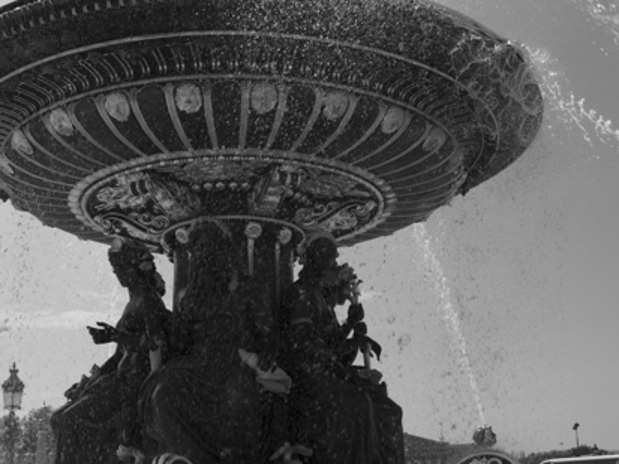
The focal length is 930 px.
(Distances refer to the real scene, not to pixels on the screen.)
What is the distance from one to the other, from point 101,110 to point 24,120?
769 millimetres

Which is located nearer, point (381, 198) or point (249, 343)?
point (249, 343)

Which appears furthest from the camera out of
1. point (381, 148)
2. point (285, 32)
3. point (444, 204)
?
point (444, 204)

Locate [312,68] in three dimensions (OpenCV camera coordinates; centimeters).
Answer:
(2, -121, 683)

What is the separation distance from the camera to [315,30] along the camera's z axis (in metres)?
6.53

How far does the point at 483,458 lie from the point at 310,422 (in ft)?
4.41

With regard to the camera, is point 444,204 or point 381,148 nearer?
point 381,148

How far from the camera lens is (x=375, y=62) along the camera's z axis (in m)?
6.87

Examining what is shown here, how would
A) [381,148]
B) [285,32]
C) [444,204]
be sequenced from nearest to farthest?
[285,32] → [381,148] → [444,204]

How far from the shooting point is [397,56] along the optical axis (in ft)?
22.5

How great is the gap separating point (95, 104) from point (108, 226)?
2200 millimetres

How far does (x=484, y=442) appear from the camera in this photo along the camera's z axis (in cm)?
914

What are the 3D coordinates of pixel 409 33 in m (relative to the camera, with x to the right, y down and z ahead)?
(0.72, -1.44, 6.70)

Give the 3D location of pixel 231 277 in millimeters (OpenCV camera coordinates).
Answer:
(-655, 378, 7811)

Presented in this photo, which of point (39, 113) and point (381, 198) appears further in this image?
point (381, 198)

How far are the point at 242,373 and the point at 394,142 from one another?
226 centimetres

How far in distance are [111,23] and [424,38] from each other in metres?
2.25

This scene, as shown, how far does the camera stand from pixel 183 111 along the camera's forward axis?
7102mm

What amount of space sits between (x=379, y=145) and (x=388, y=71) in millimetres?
863

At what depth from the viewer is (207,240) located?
776cm

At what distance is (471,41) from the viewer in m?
6.88

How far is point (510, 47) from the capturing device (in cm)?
716

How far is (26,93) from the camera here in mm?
7173
